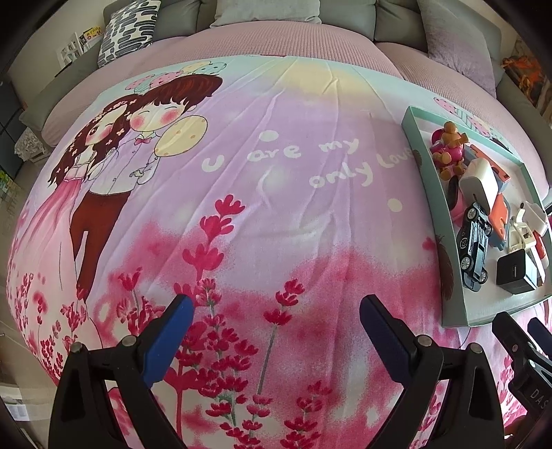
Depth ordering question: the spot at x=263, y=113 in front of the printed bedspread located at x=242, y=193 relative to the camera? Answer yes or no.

no

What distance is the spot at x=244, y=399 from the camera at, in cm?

approx. 10.3cm

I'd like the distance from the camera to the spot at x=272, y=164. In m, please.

approx. 0.176m

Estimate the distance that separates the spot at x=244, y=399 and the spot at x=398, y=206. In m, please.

approx. 0.186m

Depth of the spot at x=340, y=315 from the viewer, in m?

approx. 0.127m

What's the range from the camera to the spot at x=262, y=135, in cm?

approx. 19.1cm

